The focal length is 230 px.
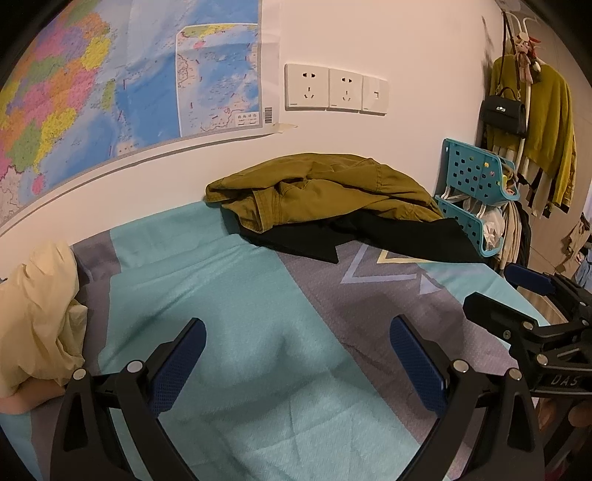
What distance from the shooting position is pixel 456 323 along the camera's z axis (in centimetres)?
21.0

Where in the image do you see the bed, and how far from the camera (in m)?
(207, 281), 0.268 m

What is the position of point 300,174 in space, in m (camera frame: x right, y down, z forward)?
(0.009, -0.118, 0.324)

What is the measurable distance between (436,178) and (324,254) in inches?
24.81

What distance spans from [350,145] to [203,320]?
43.2 centimetres

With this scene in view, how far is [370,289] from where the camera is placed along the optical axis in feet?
0.855

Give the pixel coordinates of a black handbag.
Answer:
(503, 115)

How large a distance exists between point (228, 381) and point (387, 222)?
29.8cm

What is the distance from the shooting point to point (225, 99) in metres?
0.285

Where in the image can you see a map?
(122, 85)

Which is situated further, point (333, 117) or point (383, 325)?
point (333, 117)

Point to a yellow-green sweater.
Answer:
(548, 115)

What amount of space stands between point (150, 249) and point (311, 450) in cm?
35.5

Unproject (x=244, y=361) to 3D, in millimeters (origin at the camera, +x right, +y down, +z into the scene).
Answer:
(-47, 100, 193)

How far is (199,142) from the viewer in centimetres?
30.8

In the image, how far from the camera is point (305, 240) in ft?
1.027

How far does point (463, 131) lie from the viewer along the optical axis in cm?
60.5

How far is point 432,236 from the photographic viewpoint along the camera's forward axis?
294 millimetres

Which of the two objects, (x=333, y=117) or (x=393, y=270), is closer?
(x=393, y=270)

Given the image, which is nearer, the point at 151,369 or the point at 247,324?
the point at 151,369

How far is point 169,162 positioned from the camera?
0.300m
